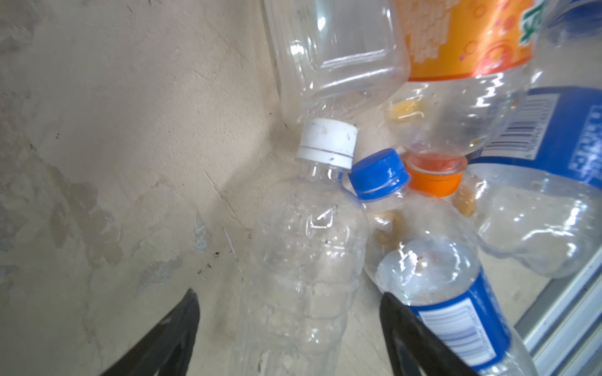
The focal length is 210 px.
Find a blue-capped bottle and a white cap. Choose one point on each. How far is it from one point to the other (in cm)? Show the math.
Blue-capped bottle: at (423, 264), depth ≈ 10.8 cm
White cap: at (327, 145), depth ≈ 10.5 cm
Difference across the image ≈ 7.5 cm
Depth difference = 10.8 - 10.5 = 0.3 cm
Straight-line distance = √(difference across the image² + depth difference²) = √(7.5² + 0.3²) = 7.5 cm
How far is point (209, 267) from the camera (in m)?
0.15
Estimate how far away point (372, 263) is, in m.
0.12
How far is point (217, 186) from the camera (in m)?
0.15
